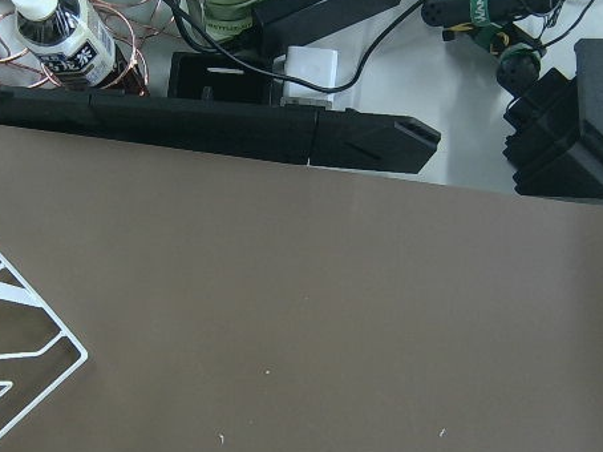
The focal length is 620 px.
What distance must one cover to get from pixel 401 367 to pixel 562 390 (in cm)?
12.9

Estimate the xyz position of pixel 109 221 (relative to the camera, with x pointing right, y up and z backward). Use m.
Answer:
(-0.163, 0.004, -0.517)

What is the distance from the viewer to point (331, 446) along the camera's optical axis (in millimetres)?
490

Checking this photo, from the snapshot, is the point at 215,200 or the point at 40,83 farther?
the point at 40,83

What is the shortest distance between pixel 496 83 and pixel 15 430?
57.0 cm

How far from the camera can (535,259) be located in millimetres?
528

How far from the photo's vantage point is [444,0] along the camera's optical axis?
607 millimetres

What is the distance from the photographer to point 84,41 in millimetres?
480

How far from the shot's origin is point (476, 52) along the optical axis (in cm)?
67.7

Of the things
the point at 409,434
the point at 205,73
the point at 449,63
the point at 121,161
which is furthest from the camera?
the point at 449,63

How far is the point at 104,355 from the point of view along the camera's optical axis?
1.622 ft

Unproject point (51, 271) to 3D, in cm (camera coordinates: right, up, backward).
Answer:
(-21.0, -3.8, -50.5)

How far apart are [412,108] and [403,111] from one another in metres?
0.010

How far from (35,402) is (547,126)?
49.4 centimetres

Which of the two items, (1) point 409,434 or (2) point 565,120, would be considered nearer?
(1) point 409,434

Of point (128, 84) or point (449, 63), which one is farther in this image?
point (449, 63)

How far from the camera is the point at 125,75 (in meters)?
0.548

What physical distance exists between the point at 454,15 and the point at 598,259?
0.262m

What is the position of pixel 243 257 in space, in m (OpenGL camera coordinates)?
(-0.049, -0.026, -0.517)

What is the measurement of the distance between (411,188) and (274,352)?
0.181 m

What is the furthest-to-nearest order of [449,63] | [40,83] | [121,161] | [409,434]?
1. [449,63]
2. [40,83]
3. [121,161]
4. [409,434]

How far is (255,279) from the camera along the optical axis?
514 millimetres

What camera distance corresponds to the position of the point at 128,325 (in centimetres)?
50.0
